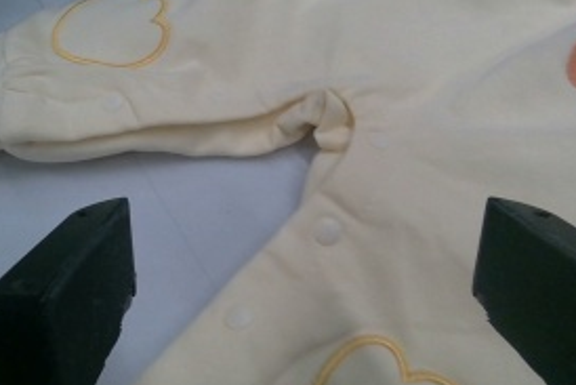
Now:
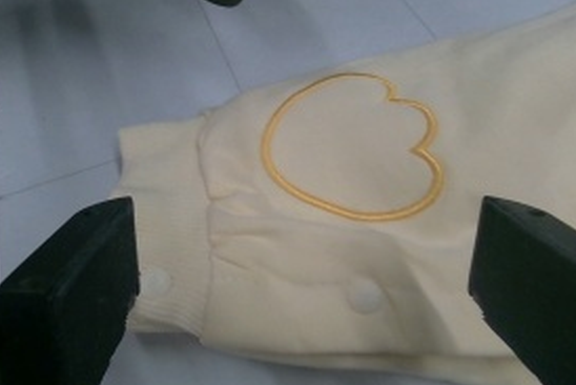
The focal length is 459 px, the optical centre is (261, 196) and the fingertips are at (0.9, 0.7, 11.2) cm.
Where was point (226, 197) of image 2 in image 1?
[17, 60]
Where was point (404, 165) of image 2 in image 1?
[146, 30]
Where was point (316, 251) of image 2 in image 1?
[79, 80]
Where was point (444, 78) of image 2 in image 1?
out of view
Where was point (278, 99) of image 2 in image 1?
[64, 9]
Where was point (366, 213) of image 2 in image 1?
[122, 63]
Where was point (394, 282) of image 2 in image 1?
[133, 92]
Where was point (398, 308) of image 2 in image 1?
[134, 105]
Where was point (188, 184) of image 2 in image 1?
out of view
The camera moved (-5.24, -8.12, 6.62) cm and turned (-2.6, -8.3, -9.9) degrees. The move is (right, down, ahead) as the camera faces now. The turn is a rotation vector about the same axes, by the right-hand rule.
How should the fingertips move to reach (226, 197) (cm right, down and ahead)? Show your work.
Match in image 1: (17, 60)
Lens distortion: small
Corrected for the turn = (17, 60) rotated by (2.6, 8.3, 9.9) degrees = (120, 13)
Shift in y = 13 - 197 = -184 px
Pixels from centre = 13 - 196 = -183 px
Depth = (focal length * move down - pixels from centre * move ahead) / shift = (459 * (-8.12) - (-183) * 6.62) / (-184) = (-3727.08 - (-1211.46)) / (-184) = -2515.62 / (-184) = 13.7 cm
Right of the camera = (x - centre x) * depth / focal length = (226 - 261) * 13.7 / 459 = -1.0 cm
Down from the camera = (y - centre y) * depth / focal length = (197 - 196) * 13.7 / 459 = 0.0 cm
Offset = (right, down, depth) - fingertips = (-1.0, 0.0, 13.7) - (0.9, 0.7, 11.2) = (-1.9, -0.7, 2.5) cm
Between the fingers? no
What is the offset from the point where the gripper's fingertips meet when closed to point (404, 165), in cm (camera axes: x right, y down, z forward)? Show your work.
Match in image 1: (146, 30)
Lens distortion: small
Corrected for the turn = (146, 30) rotated by (2.6, 8.3, 9.9) degrees = (245, -2)
Shift in y = -2 - 165 = -167 px
Pixels from centre = -2 - 196 = -198 px
Depth = (focal length * move down - pixels from centre * move ahead) / shift = (459 * (-8.12) - (-198) * 6.62) / (-167) = (-3727.08 - (-1310.76)) / (-167) = -2416.32 / (-167) = 14.5 cm
Right of the camera = (x - centre x) * depth / focal length = (404 - 261) * 14.5 / 459 = 4.5 cm
Down from the camera = (y - centre y) * depth / focal length = (165 - 196) * 14.5 / 459 = -1.0 cm
Offset = (right, down, depth) - fingertips = (4.5, -1.0, 14.5) - (0.9, 0.7, 11.2) = (3.6, -1.7, 3.3) cm
Between the fingers? no
